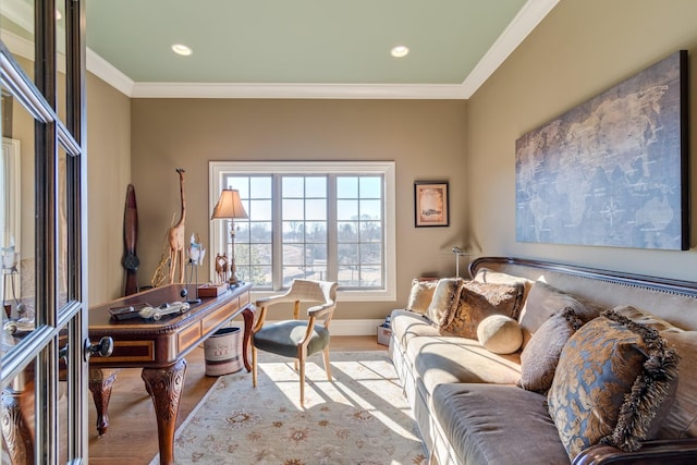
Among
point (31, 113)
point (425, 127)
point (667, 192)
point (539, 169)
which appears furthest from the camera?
point (425, 127)

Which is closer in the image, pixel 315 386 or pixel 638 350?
pixel 638 350

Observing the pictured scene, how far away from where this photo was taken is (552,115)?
2316 millimetres

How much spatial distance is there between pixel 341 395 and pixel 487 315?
1.22 m

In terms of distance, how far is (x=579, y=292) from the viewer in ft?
6.32

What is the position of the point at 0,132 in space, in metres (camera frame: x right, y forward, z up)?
(-0.59, 0.56, 0.17)

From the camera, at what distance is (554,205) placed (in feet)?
7.38

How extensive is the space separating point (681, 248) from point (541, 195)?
1.03 metres

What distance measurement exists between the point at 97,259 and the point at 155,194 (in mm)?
908

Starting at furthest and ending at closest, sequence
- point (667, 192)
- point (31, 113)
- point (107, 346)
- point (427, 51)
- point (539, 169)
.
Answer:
point (427, 51) > point (539, 169) > point (667, 192) > point (107, 346) > point (31, 113)

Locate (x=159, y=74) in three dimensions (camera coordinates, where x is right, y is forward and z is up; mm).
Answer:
(-1944, 3402, 1624)

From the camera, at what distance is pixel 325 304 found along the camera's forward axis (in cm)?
274

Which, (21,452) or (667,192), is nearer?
(21,452)

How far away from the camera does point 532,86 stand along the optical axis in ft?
8.44

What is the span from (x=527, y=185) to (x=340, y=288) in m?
2.25

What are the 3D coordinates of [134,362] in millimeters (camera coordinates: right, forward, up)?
(-1020, 1577, -618)

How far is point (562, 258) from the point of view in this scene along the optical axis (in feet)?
7.36

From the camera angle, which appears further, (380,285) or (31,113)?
(380,285)

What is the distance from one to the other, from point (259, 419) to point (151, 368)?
901 millimetres

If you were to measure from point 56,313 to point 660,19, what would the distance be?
2554 millimetres

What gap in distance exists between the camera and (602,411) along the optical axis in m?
1.00

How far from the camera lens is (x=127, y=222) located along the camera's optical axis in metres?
3.54

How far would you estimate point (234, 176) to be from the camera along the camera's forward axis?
3.86 metres
